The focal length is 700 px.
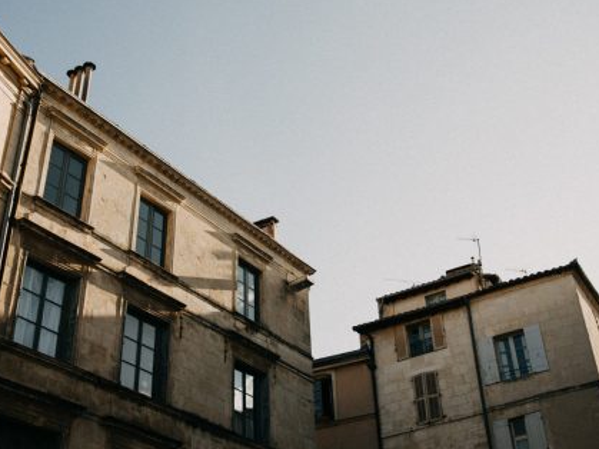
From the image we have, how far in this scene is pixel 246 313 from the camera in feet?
58.6

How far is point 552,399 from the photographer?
22.2 metres

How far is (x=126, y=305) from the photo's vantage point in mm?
14164

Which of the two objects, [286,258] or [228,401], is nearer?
[228,401]

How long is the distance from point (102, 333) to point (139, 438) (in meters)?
2.06

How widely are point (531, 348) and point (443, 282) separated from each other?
491 centimetres

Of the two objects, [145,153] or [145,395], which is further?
[145,153]

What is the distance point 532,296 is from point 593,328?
225cm

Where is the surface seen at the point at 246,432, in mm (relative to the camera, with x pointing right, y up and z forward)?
(-1213, -4745, 16041)

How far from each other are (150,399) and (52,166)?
16.6 ft

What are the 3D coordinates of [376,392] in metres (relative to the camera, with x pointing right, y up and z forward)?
(2.79, -6.09, 25.51)

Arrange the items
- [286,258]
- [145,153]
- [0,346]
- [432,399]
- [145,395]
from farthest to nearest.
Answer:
[432,399]
[286,258]
[145,153]
[145,395]
[0,346]

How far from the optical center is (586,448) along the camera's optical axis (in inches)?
826

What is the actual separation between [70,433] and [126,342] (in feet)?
7.91

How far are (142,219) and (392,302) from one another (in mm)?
15158

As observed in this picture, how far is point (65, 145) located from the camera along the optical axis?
47.7 ft

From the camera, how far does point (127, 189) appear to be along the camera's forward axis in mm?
15488

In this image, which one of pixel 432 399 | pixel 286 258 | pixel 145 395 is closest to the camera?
pixel 145 395

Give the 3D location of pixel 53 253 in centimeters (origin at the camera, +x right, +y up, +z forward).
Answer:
(-462, -55, 1312)

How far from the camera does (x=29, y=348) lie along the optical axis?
11949 mm

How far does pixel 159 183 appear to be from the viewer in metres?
16.3

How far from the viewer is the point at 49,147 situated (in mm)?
14080

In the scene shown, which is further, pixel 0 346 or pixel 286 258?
pixel 286 258
